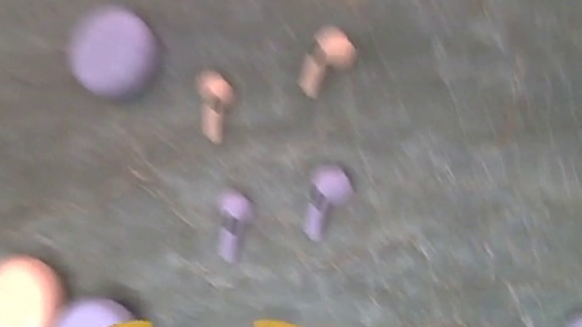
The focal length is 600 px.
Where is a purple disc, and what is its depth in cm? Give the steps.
Pixel: (115, 51)
Edges: (113, 6), (113, 98)
Apparent size = 98 − 6 = 92 px
Physical size ≈ 5.2 cm
Distance = focal length × physical size ÷ apparent size = 600 × 5.2 ÷ 92 = 33.9 cm
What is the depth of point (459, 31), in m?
0.273
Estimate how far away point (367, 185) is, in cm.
27.2
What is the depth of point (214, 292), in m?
0.289
